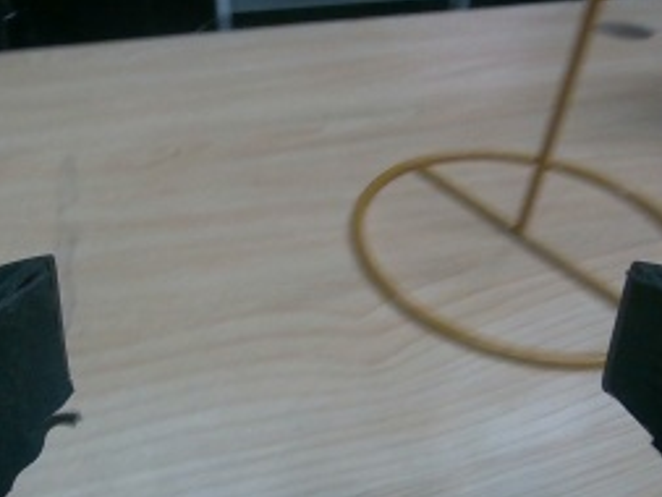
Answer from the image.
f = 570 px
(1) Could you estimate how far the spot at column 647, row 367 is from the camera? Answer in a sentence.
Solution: Looking through the camera, the spot at column 647, row 367 is about 8.8 centimetres away.
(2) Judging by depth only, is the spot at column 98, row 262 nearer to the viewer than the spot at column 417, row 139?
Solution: yes
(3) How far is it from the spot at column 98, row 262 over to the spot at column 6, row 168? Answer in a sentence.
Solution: distance from the spot at column 98, row 262 to the spot at column 6, row 168 is roughly 11.4 centimetres
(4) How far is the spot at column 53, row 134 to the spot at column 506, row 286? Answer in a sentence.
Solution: The segment joining the spot at column 53, row 134 and the spot at column 506, row 286 has a length of 28.4 centimetres.
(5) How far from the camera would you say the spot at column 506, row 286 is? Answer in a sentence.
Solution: Relative to the camera, the spot at column 506, row 286 sits at a depth of 25.5 centimetres.
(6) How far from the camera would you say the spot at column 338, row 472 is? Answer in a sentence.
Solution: The scene depth at the spot at column 338, row 472 is 18.3 centimetres.
